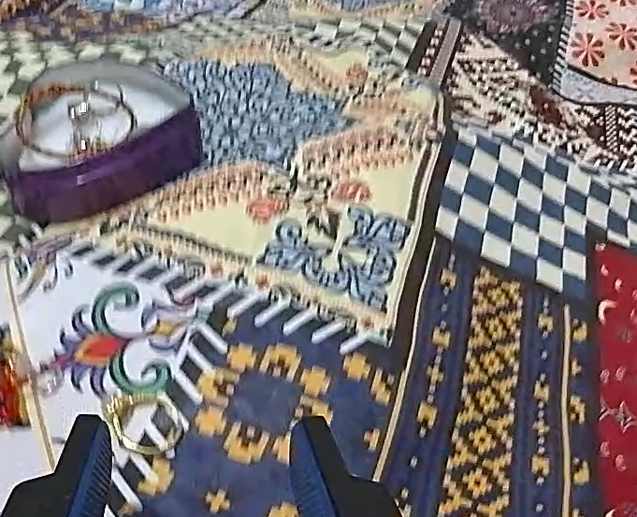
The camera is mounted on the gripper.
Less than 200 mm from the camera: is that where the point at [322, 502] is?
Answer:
yes
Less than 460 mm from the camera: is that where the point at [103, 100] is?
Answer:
yes
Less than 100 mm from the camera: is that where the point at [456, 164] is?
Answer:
no
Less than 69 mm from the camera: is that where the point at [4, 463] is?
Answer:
no
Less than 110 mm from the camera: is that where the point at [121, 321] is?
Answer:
no
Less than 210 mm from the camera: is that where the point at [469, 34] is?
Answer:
no
